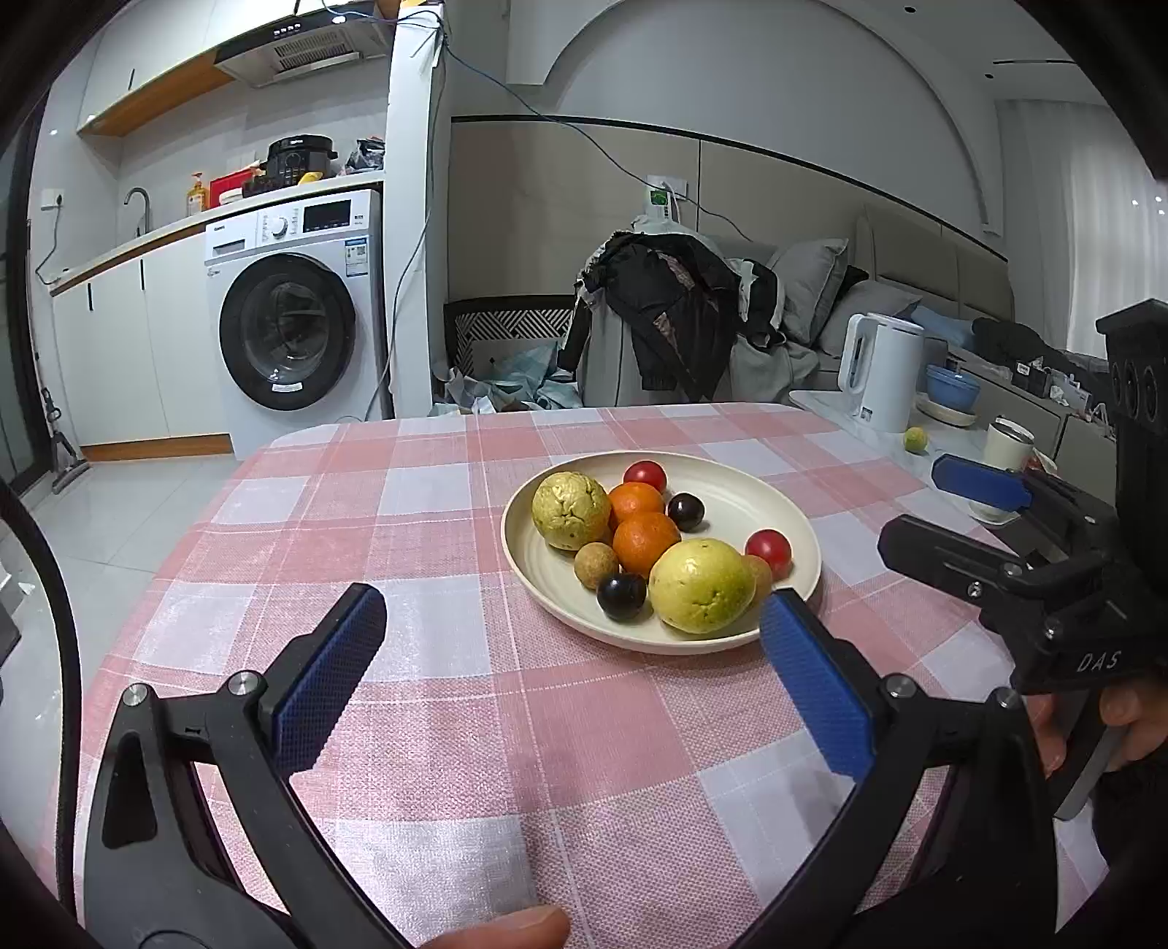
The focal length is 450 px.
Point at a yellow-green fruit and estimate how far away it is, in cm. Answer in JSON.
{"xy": [569, 505], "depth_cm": 25.3}
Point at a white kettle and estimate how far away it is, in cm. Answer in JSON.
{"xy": [882, 347], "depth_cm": 68.6}
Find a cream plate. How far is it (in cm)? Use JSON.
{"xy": [744, 505], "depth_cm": 31.3}
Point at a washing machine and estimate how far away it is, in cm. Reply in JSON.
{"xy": [293, 274], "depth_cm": 99.4}
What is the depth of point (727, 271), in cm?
114.5
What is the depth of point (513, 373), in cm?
170.3
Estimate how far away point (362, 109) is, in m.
1.233
